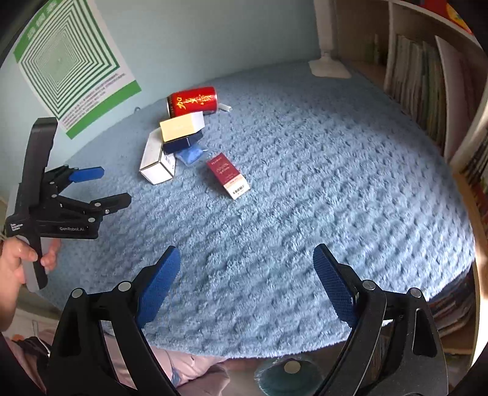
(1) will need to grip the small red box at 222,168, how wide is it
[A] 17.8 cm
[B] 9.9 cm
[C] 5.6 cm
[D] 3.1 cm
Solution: [D] 3.1 cm
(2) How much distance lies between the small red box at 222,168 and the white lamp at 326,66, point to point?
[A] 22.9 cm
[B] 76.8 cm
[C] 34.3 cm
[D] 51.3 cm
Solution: [D] 51.3 cm
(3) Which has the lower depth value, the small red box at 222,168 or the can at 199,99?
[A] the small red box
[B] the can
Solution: [A] the small red box
